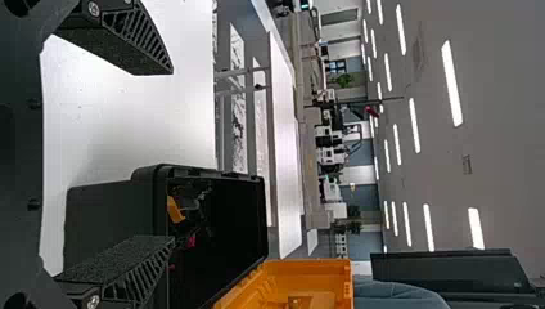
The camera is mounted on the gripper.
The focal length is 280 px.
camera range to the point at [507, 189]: 298 centimetres.
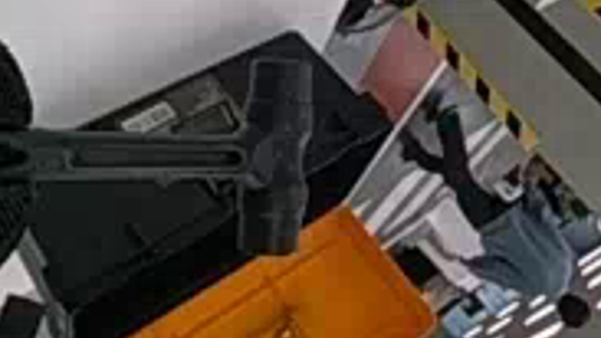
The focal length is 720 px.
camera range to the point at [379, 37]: 326 centimetres.
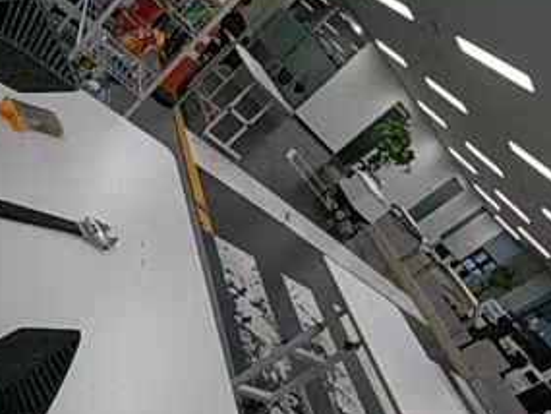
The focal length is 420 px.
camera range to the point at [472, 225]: 866 centimetres.
